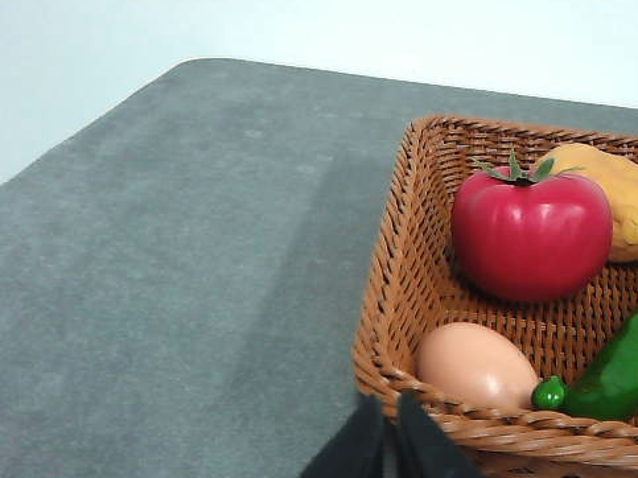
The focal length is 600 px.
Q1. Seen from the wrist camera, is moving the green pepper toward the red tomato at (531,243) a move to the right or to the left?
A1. left

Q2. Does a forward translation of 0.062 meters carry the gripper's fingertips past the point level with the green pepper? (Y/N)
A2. N

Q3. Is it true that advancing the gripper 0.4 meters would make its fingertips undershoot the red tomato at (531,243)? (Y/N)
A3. N

